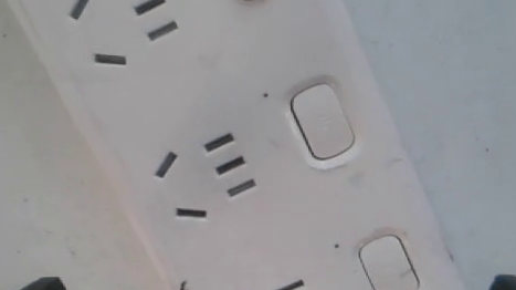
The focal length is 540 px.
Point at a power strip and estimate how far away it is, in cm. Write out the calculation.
Location: (219, 95)
Edges: (133, 222), (377, 88)
Span in the image = sqrt((377 - 133)**2 + (222 - 88)**2) = 278 px
Actual span ~ 7.0 cm
Distance from the camera = focal length * actual span / span in the image = 540 * 7.0 / 278 = 13.6 cm
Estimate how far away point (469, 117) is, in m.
0.157
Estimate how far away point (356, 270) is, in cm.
13.9
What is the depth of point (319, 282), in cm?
14.0
